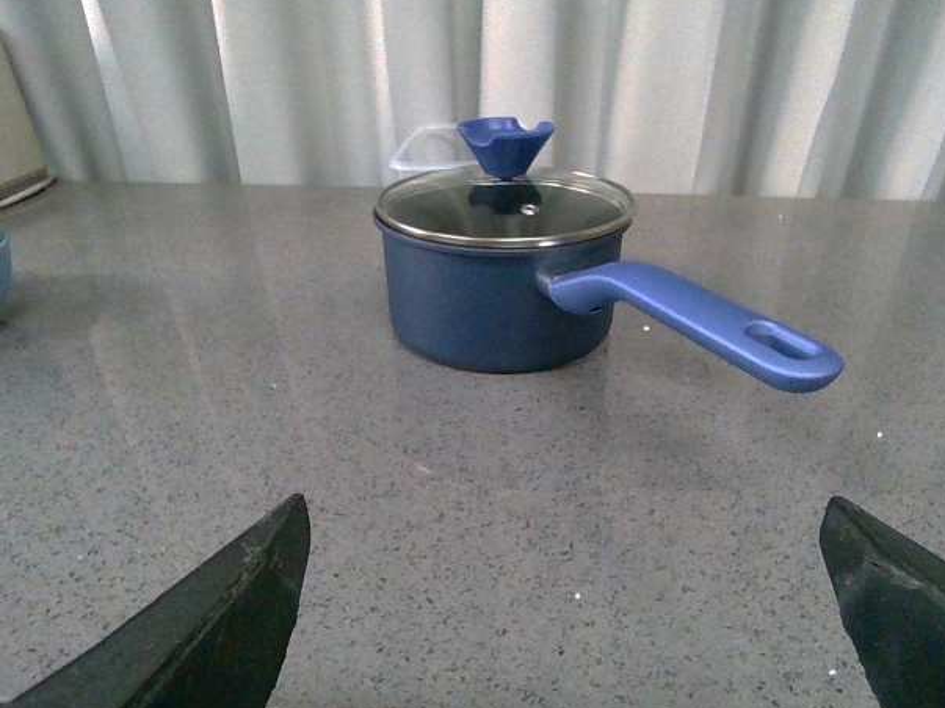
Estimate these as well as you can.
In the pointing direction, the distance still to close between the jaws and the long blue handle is 15 cm.
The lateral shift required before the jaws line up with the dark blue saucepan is 2 cm to the left.
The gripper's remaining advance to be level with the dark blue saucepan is 26 cm.
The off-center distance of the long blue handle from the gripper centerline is 7 cm to the right.
